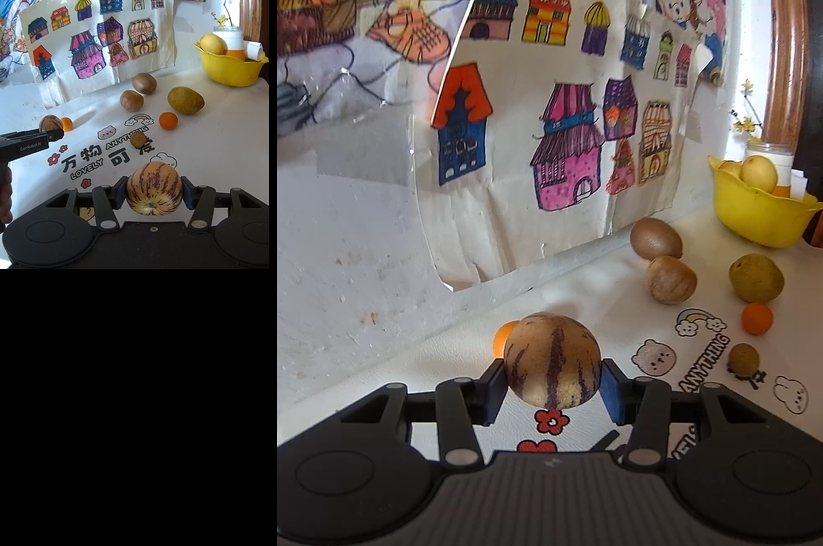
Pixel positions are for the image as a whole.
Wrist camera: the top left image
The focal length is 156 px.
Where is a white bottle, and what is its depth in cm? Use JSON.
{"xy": [231, 42], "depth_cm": 28.6}
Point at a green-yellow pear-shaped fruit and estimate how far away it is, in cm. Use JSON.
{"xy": [186, 100], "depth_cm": 27.6}
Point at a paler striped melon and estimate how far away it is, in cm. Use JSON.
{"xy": [154, 188], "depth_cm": 11.0}
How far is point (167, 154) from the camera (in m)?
0.25
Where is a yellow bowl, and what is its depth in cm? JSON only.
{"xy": [231, 68], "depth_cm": 30.4}
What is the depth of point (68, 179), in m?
0.24
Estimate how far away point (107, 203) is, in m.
0.07
